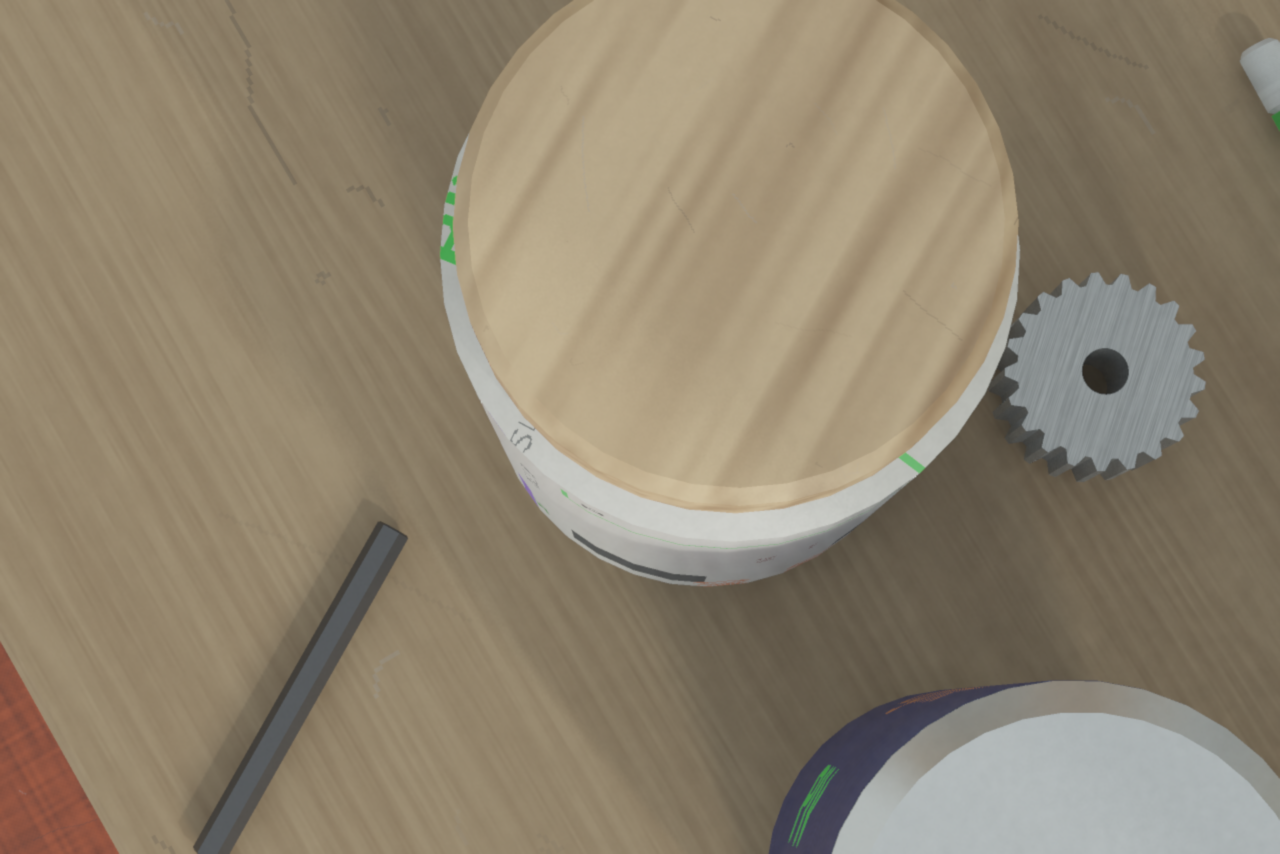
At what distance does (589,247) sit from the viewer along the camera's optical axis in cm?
29.2

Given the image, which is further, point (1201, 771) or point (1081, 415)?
point (1081, 415)

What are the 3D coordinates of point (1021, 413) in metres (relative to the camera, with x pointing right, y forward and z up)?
(0.066, 0.410, 0.002)

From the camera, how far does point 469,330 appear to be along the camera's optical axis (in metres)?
0.308

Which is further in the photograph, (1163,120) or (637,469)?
(1163,120)

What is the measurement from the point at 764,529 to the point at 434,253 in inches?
5.48

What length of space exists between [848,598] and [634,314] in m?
0.142

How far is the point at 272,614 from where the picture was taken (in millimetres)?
419

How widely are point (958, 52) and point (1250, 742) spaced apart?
0.439ft

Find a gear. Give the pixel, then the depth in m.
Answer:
[1127,362], 0.406 m

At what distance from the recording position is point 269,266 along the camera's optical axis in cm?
42.7

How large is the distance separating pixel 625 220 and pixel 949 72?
44 mm

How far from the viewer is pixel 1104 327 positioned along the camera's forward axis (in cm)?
40.7

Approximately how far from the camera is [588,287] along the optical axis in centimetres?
29.1

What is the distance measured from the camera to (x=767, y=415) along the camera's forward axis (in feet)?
0.949

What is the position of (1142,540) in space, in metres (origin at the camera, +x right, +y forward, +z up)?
(0.089, 0.421, -0.020)

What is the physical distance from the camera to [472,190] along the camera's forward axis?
29.3cm

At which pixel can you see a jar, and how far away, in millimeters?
[728, 272], 291 millimeters

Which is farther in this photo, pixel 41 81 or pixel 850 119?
pixel 41 81
